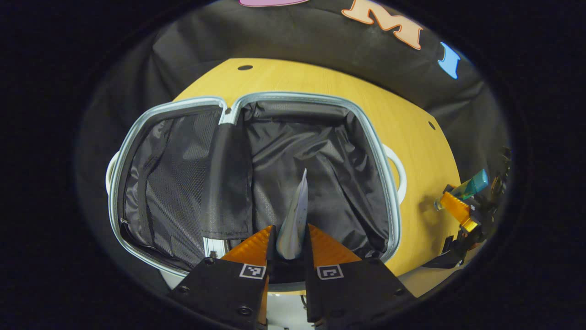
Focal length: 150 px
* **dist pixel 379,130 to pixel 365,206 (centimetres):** 26.2
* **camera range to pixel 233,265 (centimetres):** 6.1
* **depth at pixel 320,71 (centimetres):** 44.2
